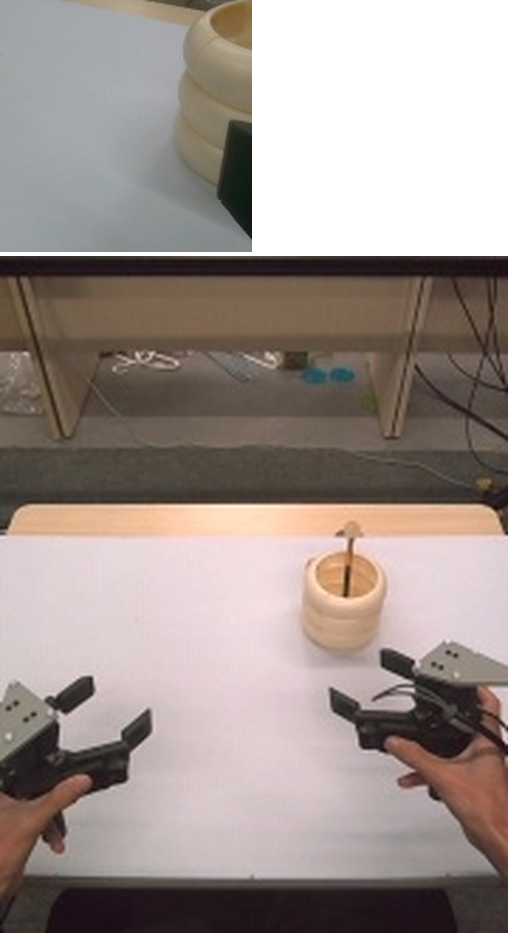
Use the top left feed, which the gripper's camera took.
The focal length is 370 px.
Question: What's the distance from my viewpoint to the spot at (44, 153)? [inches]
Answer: Roughly 11.2 in from the viewpoint.

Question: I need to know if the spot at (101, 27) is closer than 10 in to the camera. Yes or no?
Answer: No.

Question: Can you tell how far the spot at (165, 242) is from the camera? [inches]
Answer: It's about 9.1 in away.

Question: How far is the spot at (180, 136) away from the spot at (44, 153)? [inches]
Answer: It's about 4.0 in.

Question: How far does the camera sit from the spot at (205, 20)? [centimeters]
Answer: 23.5 cm.

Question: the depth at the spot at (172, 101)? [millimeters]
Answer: It's 341 mm away.

